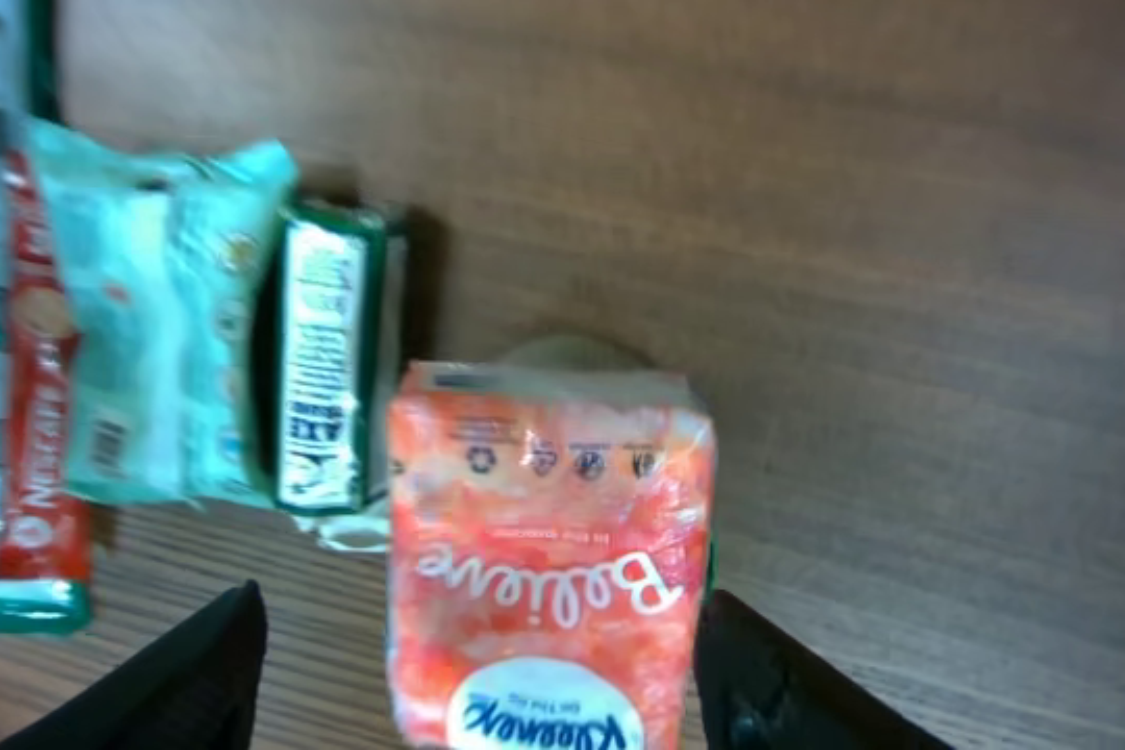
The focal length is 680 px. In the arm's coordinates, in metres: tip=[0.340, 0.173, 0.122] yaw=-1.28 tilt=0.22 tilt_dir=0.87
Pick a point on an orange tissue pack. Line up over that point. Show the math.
Orange tissue pack: pixel (546, 530)
Where the gripper would land: (493, 550)
Error right in the picture ~ 0.009 m
Error up in the picture ~ 0.005 m
Picture right, in the arm's axes = (cos(yaw), sin(yaw)) = (cos(-1.28), sin(-1.28)) = (0.287, -0.958)
Picture up, in the arm's axes = (-sin(yaw), cos(yaw)) = (0.958, 0.287)
Move = error right * picture right + error up * picture up = 0.009 * (0.287, -0.958) + 0.005 * (0.958, 0.287) = (0.007, -0.007) m
Target = tip + move = (0.340, 0.173) + (0.007, -0.007) = (0.347, 0.166) m
Distance to move = sqrt(0.007**2 + (-0.007)**2) = 0.010 m
Lined up already (within 0.02 m)? 0.010 < 0.02, so yes
